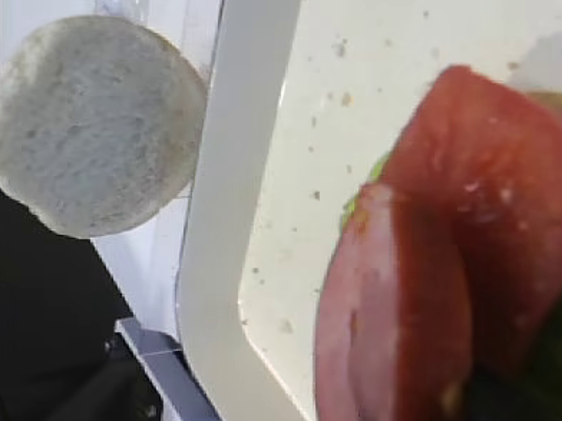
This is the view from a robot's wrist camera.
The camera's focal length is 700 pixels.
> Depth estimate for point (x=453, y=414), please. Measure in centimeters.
10.8 cm
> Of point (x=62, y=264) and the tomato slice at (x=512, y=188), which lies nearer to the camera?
the tomato slice at (x=512, y=188)
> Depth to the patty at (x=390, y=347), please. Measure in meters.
0.109 m
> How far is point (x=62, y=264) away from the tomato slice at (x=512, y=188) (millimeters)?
644 mm
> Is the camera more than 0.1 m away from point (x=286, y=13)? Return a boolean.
true
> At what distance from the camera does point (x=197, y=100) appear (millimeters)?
277 mm
